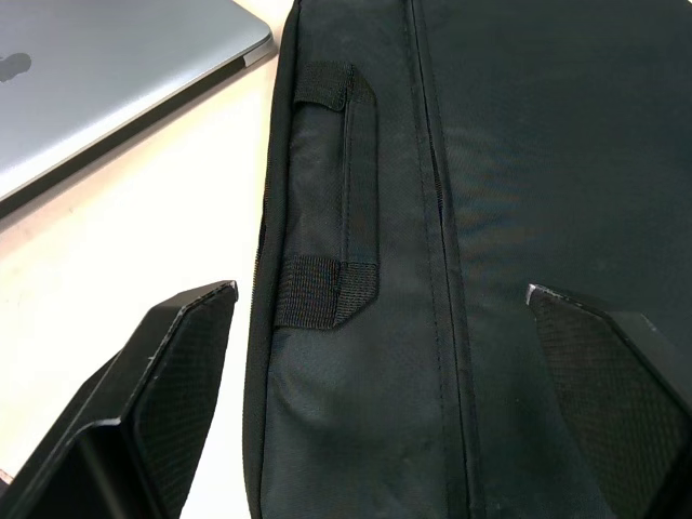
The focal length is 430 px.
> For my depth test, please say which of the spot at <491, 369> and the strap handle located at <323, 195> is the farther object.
I think the strap handle located at <323, 195>.
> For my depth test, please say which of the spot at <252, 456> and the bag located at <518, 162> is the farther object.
I think the bag located at <518, 162>.
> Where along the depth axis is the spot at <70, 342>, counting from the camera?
20.6 cm from the camera.
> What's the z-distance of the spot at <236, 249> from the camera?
Its depth is about 22.9 cm.
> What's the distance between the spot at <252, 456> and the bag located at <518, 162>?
Looks like 18.8 cm.
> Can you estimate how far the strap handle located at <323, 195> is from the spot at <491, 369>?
Approximately 11.3 cm.
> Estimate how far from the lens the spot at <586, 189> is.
21.1 cm from the camera.
